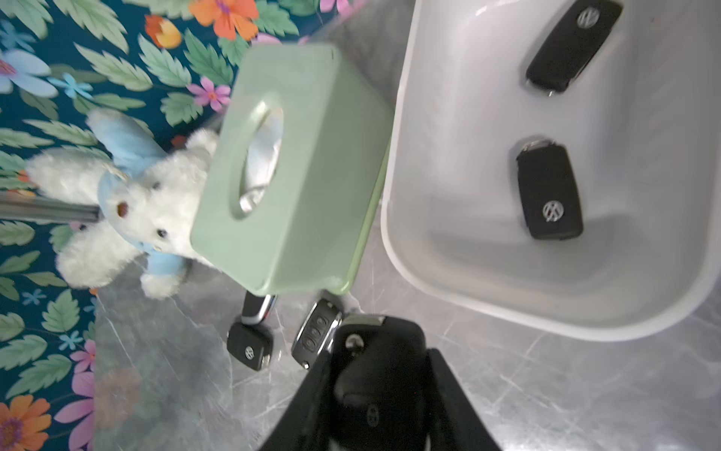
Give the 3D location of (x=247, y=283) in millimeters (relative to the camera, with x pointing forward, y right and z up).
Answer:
(176, -85, -41)

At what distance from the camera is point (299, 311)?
0.275 m

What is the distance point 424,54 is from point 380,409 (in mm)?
215

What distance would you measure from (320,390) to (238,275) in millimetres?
135

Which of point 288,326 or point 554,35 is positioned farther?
point 288,326

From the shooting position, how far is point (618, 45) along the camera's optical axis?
18.2cm

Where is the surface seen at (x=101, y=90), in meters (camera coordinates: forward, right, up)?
(0.332, -0.354, 0.158)

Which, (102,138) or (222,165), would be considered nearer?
(222,165)

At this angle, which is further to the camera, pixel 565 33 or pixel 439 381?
pixel 565 33

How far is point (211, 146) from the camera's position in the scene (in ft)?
0.921

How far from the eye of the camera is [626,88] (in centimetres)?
17.7

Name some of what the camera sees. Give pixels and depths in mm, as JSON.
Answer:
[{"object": "white storage box", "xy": [461, 253], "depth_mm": 210}, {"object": "flip key", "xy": [249, 348], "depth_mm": 280}, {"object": "green tissue box", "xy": [312, 175], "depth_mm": 173}, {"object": "black car key", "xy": [376, 375], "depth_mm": 80}, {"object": "counter", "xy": [527, 390], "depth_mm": 180}]

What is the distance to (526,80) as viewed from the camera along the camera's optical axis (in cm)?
20.5

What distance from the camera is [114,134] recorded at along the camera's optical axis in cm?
27.4

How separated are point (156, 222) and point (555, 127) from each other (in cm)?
36.7

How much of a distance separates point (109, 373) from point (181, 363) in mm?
213

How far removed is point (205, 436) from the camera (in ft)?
1.042

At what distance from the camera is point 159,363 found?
37.7 centimetres
